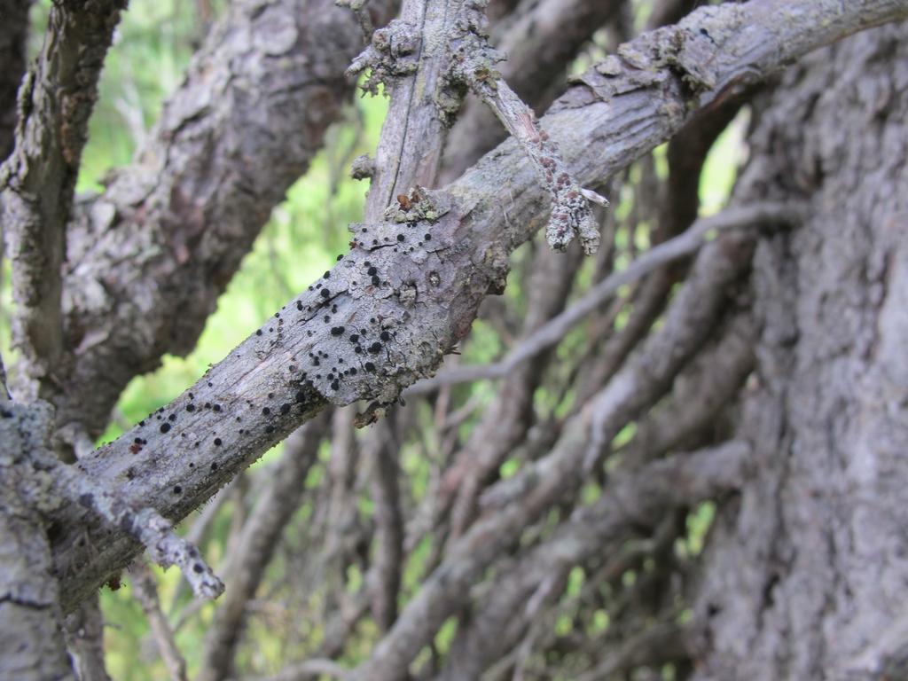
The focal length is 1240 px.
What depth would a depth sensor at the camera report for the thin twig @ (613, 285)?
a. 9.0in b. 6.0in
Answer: a.
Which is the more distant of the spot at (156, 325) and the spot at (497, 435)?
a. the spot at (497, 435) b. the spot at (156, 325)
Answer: a.
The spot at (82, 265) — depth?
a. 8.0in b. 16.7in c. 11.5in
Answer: a.
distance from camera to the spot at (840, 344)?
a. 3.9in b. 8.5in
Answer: b.
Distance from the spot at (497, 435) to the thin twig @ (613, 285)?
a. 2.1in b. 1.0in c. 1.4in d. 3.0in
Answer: d.
